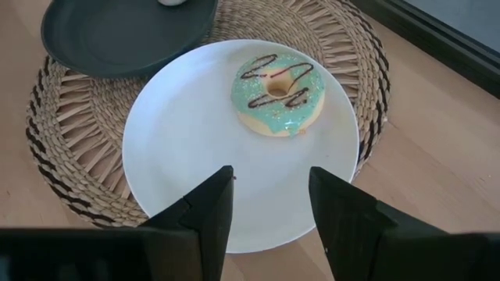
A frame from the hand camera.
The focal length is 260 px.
Prompt: A crop window starts centred on the image; to bring it closer to the black plate located at column 117, row 35, should it slide left or right?
Response: left

Prompt: Someone facing the camera is told to glance toward the black plate located at column 117, row 35. With 12 o'clock straight ahead, should they glance nearer 9 o'clock or 3 o'clock?
Response: 3 o'clock

